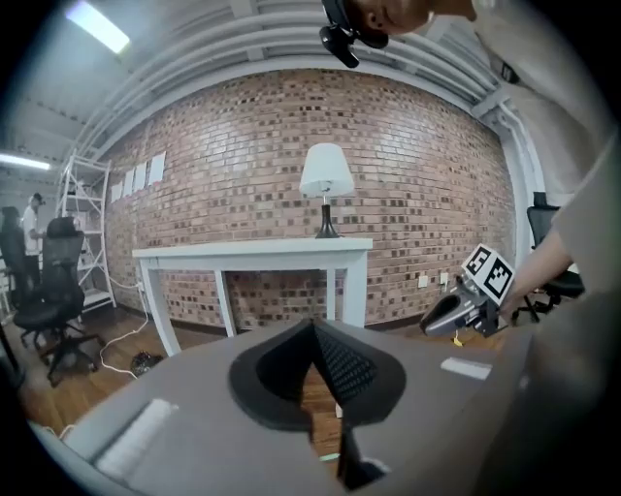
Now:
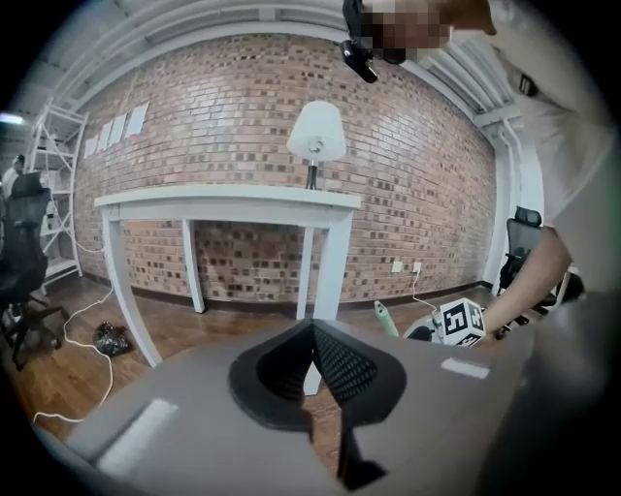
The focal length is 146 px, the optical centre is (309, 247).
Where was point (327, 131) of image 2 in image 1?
[334, 172]
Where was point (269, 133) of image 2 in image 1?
[281, 172]
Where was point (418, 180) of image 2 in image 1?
[430, 190]
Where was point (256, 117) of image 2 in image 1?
[267, 159]
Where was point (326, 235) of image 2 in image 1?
[345, 273]
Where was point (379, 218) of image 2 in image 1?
[398, 236]
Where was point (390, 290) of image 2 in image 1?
[419, 305]
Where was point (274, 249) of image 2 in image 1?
[299, 279]
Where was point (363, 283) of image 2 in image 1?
[390, 302]
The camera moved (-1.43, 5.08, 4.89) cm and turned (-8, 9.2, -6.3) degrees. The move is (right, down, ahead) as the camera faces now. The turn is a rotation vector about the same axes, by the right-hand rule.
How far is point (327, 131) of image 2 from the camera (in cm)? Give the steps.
Match in image 1: (334, 172)
Lens distortion: too large to triangulate
Estimated depth: about 37.4 cm
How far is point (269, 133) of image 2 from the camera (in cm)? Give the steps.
Match in image 1: (281, 172)
Lens distortion: too large to triangulate
Estimated depth: about 74.2 cm
